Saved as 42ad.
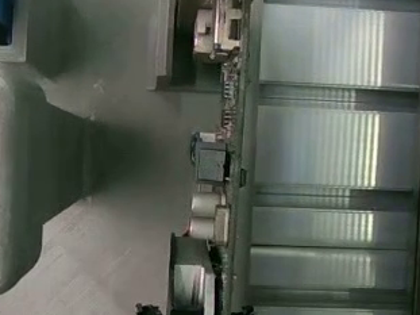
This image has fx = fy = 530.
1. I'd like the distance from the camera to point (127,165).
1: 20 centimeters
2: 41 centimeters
1
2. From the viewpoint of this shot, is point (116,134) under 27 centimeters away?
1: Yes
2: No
1
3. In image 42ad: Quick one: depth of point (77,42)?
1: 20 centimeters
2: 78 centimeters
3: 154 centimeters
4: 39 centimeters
1
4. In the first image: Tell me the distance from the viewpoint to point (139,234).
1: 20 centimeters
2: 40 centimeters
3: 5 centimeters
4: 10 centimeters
1
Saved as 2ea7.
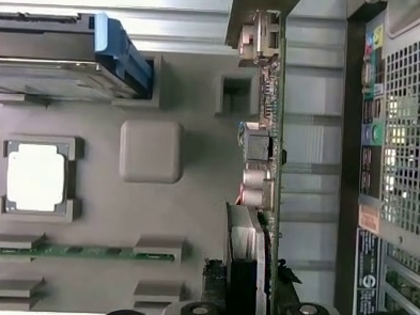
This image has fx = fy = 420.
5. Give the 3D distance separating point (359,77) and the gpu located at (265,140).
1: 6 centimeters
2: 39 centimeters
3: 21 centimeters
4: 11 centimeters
3
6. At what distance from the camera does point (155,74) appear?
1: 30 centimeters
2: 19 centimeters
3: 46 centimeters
1
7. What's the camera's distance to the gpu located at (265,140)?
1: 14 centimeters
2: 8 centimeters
1
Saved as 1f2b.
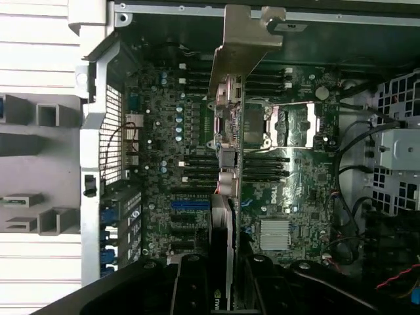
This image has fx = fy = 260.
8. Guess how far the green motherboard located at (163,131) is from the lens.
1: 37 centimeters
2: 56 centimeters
1
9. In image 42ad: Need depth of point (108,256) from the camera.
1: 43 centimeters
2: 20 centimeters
2
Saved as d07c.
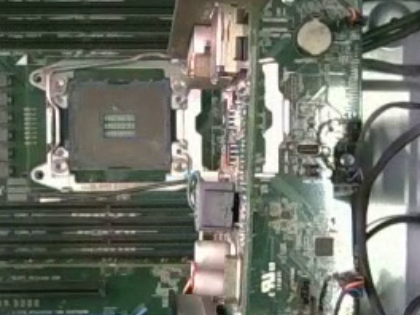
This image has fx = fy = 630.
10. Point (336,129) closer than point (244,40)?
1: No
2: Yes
1
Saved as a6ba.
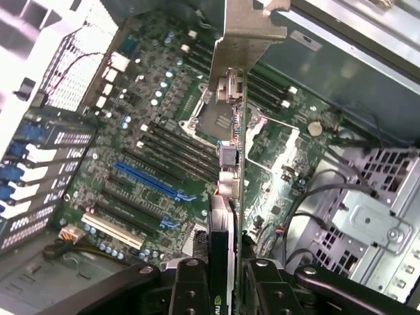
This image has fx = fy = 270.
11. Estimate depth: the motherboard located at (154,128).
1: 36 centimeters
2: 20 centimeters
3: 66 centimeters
1
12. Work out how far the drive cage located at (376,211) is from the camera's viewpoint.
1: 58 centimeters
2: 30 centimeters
2
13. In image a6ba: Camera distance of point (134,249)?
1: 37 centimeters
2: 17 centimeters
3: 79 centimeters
1
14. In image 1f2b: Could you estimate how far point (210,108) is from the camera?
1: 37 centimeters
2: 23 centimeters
1
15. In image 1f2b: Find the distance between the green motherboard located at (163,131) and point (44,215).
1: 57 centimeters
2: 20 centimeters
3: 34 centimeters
2
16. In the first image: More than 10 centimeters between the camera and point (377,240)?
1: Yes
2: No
1
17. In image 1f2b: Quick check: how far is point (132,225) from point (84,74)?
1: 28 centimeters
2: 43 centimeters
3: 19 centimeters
3
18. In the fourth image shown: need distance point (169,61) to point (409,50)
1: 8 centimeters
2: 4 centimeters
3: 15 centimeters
3
